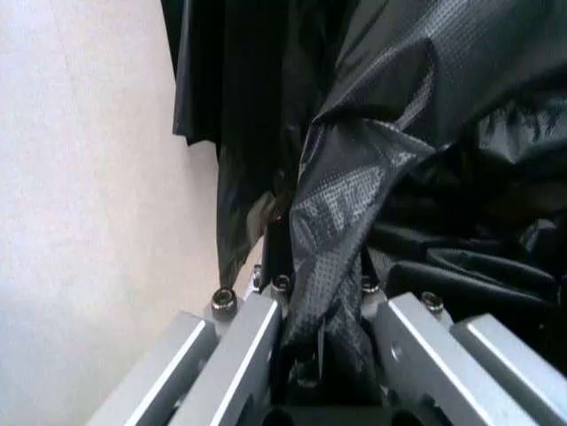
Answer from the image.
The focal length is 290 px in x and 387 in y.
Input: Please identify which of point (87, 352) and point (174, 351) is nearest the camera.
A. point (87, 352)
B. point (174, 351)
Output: B
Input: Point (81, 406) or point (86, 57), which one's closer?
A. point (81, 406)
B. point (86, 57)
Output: B
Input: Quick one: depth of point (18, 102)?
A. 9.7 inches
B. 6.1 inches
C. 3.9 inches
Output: A
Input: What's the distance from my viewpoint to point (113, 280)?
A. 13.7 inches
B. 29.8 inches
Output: A
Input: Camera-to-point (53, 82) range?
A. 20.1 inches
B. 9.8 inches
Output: B
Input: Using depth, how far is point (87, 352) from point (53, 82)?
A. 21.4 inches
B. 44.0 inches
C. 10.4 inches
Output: C
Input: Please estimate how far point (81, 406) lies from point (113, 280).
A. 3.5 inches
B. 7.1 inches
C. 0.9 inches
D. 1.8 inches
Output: B
